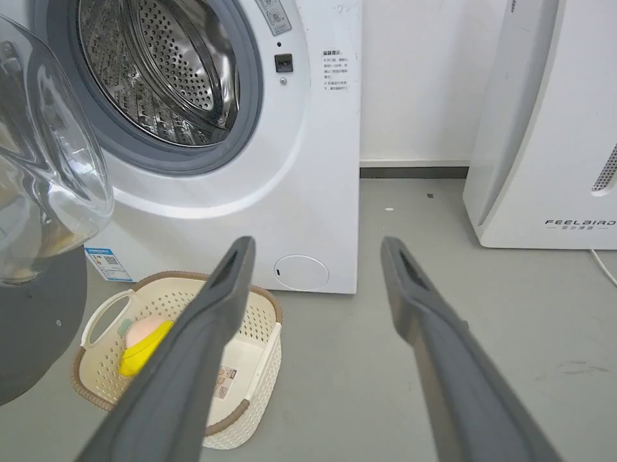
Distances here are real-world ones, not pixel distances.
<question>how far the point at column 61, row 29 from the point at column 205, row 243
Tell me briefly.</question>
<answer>Roughly 15.9 inches in a straight line.</answer>
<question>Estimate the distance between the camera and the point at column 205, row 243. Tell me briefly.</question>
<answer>Its depth is about 24.8 inches.</answer>
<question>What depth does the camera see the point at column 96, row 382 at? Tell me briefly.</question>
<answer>Depth: 19.2 inches.</answer>
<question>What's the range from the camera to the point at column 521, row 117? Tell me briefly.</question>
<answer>It's 22.7 inches away.</answer>
